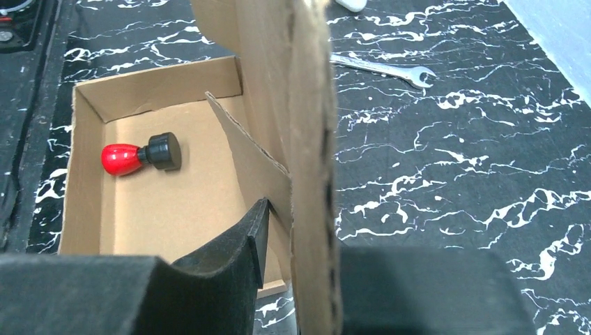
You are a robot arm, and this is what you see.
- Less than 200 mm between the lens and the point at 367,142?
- No.
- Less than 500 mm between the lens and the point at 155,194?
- Yes.
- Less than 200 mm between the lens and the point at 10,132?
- No.
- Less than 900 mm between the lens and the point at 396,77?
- Yes.
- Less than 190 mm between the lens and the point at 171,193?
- No.
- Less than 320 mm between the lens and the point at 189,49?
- No.
